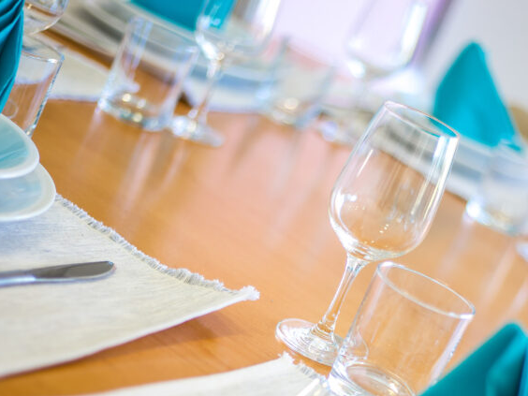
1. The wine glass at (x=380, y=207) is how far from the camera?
about 34.6 inches
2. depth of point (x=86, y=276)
about 32.7 inches
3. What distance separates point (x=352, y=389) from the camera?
about 33.4 inches
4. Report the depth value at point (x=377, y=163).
about 34.3 inches
